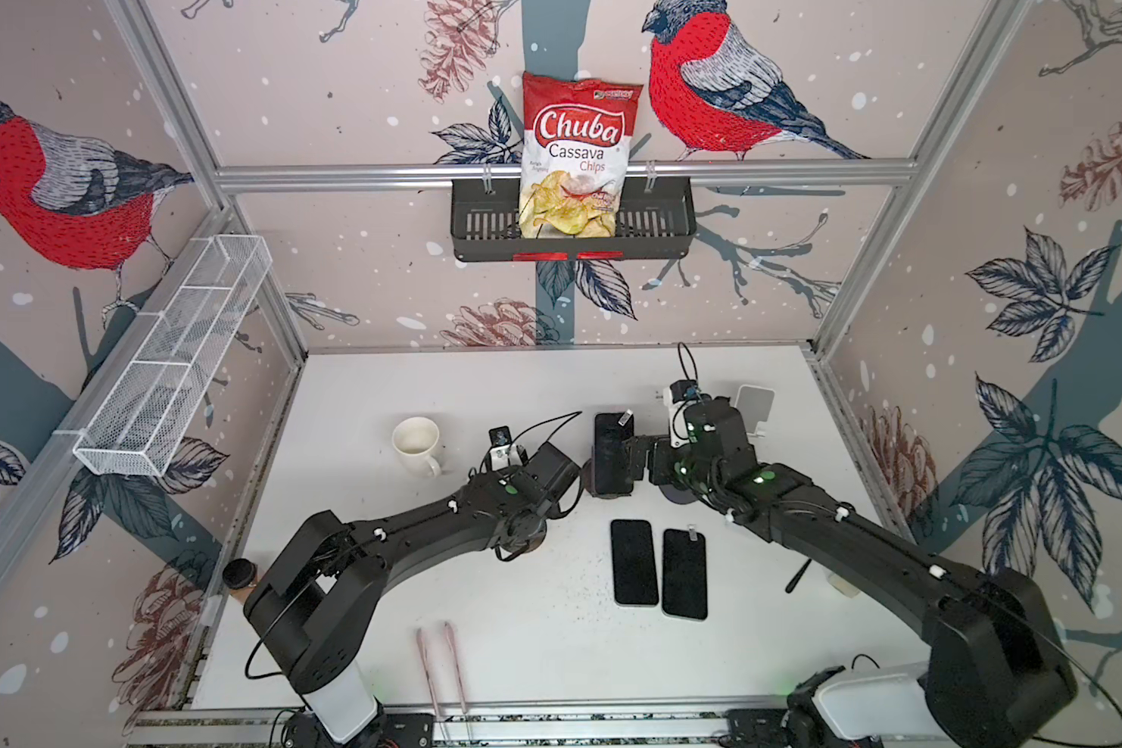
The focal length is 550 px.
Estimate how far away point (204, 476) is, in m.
0.943
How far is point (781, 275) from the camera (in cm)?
115.0
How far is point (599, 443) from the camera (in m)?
0.951
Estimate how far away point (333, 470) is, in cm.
103.5
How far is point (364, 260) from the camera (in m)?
1.104
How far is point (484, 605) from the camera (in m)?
0.872
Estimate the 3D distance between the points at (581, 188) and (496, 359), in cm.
48.4
